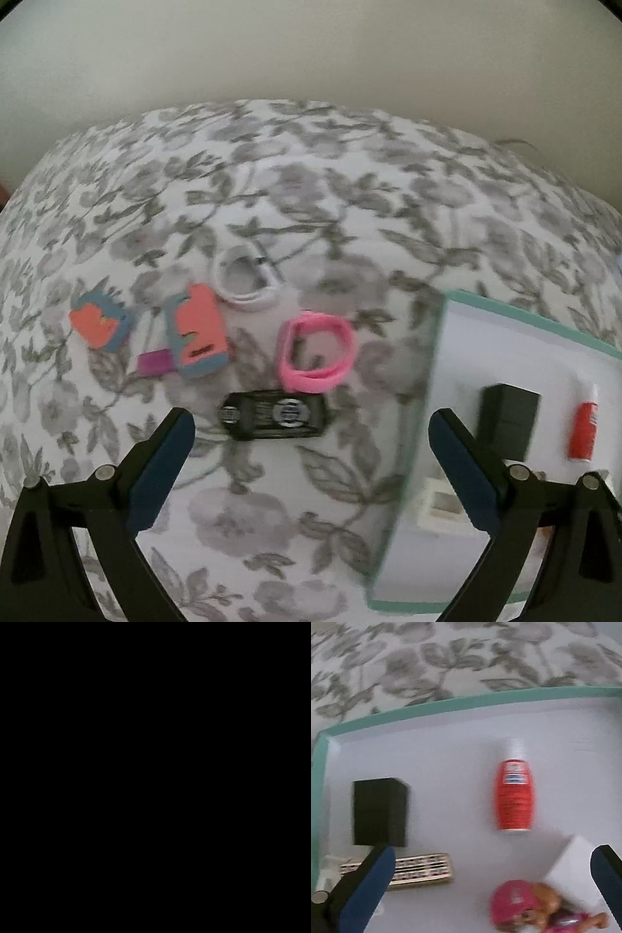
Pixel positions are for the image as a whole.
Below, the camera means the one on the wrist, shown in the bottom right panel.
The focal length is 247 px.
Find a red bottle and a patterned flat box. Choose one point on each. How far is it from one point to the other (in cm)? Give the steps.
Red bottle: at (513, 795), depth ≈ 17.0 cm
Patterned flat box: at (422, 871), depth ≈ 15.2 cm
Difference across the image ≈ 7.9 cm
Depth difference = 17.0 − 15.2 = 1.8 cm
Total distance = √(difference across the image² + depth difference²) = √(7.9² + 1.8²) = 8.1 cm
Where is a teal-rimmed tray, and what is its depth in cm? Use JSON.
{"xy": [316, 796], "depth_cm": 18.0}
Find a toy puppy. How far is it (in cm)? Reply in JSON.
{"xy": [536, 917], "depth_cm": 12.9}
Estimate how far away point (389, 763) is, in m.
0.206
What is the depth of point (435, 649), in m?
0.256
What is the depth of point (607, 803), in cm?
18.1
